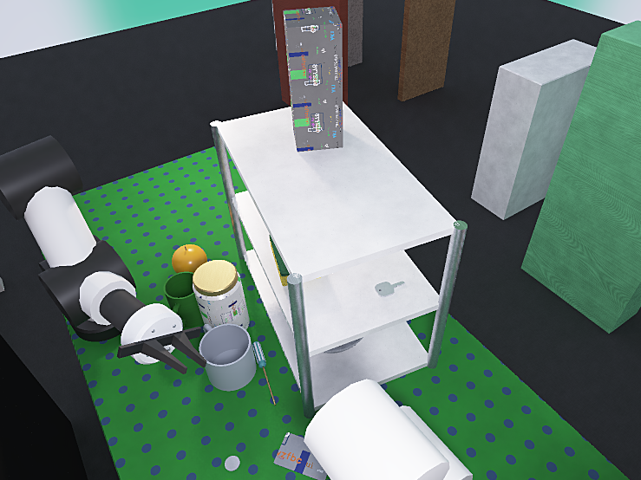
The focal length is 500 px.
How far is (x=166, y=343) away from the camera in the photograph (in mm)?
673

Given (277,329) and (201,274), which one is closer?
(201,274)

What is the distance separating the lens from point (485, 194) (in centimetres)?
255.5

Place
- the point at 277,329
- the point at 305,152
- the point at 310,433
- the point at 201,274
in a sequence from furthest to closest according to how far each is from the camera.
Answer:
the point at 277,329
the point at 201,274
the point at 305,152
the point at 310,433

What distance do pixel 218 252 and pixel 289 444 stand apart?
0.49 meters

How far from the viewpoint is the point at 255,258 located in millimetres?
1098

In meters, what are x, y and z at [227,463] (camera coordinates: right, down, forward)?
(-0.146, 0.353, 0.778)

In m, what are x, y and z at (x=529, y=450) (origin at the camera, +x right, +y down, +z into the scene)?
(0.330, 0.333, 0.775)

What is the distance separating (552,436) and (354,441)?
478 millimetres

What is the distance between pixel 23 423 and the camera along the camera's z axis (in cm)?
127.0

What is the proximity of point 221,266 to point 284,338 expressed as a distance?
0.18 metres

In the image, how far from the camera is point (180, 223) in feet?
3.99

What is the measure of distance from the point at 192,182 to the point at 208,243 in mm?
255

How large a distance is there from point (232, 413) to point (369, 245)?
0.41 metres

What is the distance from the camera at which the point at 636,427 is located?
5.583ft

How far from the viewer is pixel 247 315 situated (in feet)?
3.15

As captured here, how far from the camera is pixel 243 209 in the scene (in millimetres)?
969

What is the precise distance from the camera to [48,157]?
2.399ft

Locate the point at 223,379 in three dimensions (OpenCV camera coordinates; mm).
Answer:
(-166, 238, 848)

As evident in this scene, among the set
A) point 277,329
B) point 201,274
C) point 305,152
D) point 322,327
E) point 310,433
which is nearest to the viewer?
point 310,433

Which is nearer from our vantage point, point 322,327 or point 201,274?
point 322,327

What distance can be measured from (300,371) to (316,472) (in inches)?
6.67

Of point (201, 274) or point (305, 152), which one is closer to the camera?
point (305, 152)
